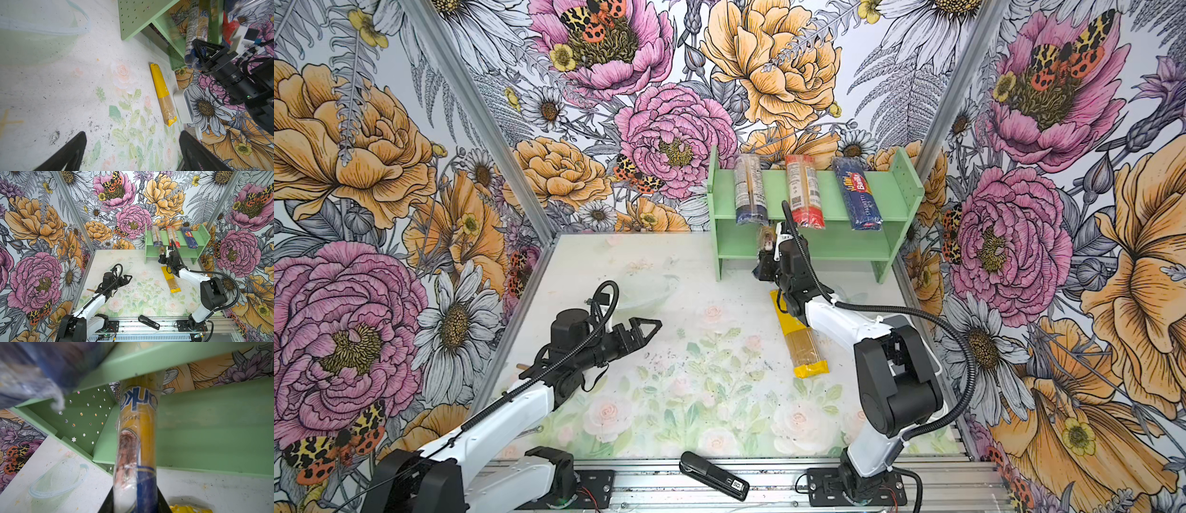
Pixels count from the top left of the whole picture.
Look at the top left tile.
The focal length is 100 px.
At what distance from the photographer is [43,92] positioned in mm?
153

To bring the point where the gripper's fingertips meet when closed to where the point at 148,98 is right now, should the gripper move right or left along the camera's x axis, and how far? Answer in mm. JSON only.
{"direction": "right", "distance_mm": 59}

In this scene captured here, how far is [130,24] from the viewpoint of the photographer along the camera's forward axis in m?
0.316

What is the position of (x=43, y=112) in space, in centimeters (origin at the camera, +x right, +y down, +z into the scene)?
(-13.8, 4.4, 14.8)

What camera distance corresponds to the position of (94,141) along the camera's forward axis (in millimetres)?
192

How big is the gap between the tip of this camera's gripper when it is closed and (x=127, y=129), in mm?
182

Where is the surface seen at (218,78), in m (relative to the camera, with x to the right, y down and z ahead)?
(0.246, -0.010, 0.277)

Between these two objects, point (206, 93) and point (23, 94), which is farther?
point (206, 93)

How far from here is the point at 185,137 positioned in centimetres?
8.8

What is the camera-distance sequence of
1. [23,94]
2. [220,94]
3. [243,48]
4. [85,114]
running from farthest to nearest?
[220,94] > [243,48] > [85,114] > [23,94]

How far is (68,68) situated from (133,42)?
0.278m

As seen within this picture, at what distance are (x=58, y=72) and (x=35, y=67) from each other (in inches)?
1.19

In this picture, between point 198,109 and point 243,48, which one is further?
point 198,109

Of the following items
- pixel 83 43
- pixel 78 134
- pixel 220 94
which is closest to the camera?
pixel 78 134

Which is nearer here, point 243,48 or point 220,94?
point 243,48

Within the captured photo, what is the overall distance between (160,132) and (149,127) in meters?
0.081

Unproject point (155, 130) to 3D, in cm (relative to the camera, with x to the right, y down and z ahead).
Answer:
(8.3, 16.9, 36.2)

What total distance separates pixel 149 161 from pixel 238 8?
0.446 m

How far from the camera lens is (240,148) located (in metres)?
0.548

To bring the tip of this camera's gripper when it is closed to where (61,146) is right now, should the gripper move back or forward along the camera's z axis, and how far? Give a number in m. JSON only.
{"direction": "forward", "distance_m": 0.059}

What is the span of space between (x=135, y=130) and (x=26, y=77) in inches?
10.21

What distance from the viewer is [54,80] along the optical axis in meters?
0.168

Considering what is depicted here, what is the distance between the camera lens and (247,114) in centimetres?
54.3

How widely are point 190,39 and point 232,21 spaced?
123 mm

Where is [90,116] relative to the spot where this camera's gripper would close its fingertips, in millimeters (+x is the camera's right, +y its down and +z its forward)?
(-88, 14, 104)

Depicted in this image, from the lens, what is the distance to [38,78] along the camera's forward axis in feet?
0.500

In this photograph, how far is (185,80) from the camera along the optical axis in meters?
0.757
